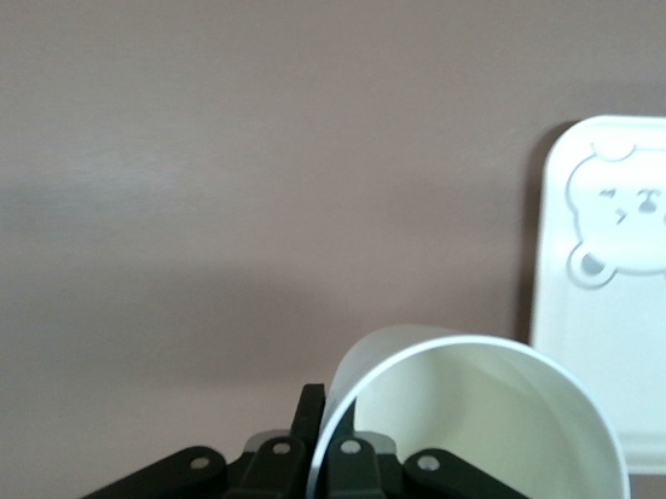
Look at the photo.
Query: Tell me how far into the scene the spot at pixel column 653, row 471 sits, measured from the camera. Report lengths in mm.
Result: 293
Query: From the camera, how far is the spot at pixel column 618, row 459? Report lengths in mm.
Result: 136
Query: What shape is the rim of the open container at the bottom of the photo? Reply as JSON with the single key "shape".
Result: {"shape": "round"}
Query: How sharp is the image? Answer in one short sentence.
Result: The image is somewhat soft and slightly blurry.
Query: distance from camera to the tray at column 655, row 357? Report lengths in mm.
Result: 287
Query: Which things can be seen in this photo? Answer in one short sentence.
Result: A black gripper, a white cup-like container and a white tray-like item with a cartoon bear face are in view on a plain greyish-brown surface.
